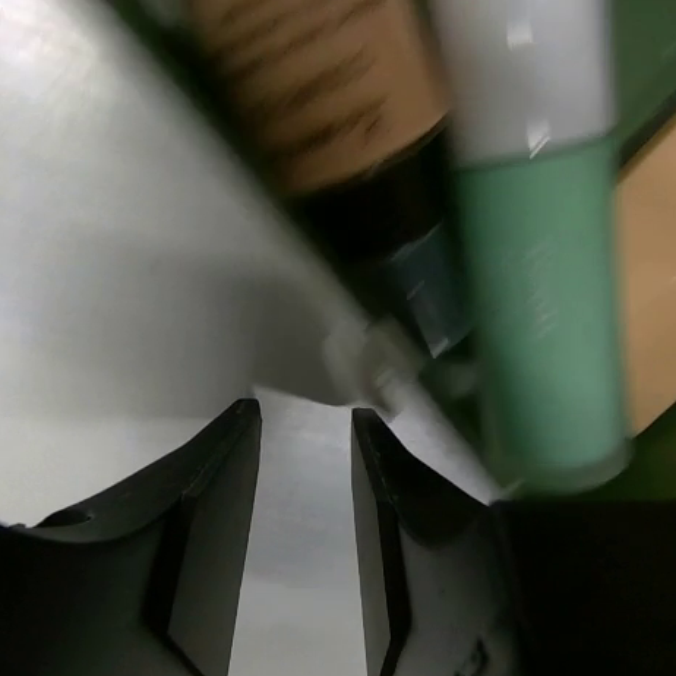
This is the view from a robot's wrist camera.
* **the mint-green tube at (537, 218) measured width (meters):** 0.027
